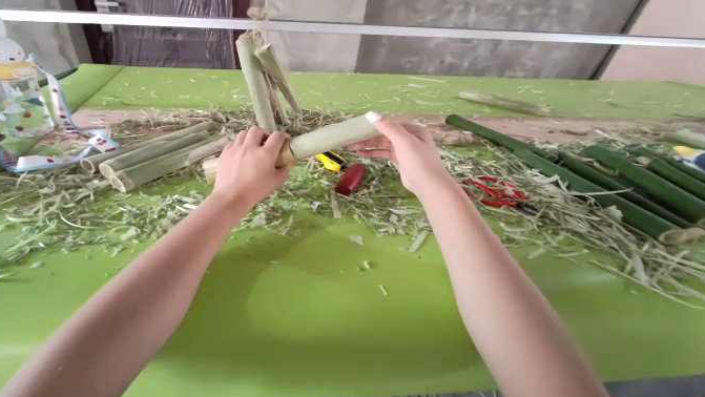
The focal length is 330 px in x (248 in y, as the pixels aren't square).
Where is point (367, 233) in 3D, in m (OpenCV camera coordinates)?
(0.015, 0.051, 0.416)

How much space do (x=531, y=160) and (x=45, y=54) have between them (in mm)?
2341

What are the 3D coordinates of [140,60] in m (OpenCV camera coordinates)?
(-1.352, -1.152, 1.773)

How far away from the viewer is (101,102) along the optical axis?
2.328ft

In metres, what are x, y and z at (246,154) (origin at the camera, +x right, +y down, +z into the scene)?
(-0.115, -0.062, 0.349)

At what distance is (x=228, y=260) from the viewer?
34.8cm

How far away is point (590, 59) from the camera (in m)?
2.935

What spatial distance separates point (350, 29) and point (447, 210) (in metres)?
0.604

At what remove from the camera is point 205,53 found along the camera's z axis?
180.8cm

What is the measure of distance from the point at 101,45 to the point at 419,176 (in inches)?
90.61

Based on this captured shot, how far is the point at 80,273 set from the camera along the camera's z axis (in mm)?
302

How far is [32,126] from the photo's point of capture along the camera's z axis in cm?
50.1

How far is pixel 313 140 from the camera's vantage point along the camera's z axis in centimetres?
36.1

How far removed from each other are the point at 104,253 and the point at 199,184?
6.59 inches

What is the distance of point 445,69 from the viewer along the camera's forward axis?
2627 mm

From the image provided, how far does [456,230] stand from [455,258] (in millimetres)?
33

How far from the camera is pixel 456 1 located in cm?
208.5
